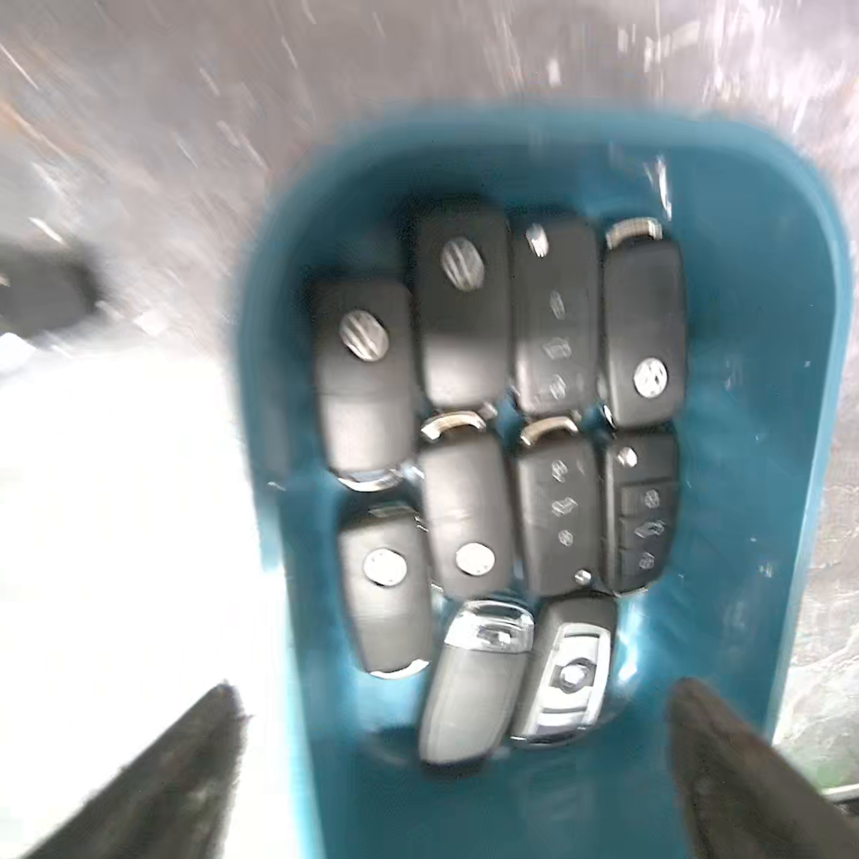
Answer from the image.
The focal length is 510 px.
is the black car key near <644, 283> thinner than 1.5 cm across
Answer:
Nope
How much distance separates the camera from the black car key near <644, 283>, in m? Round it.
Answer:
Its depth is about 0.18 m.
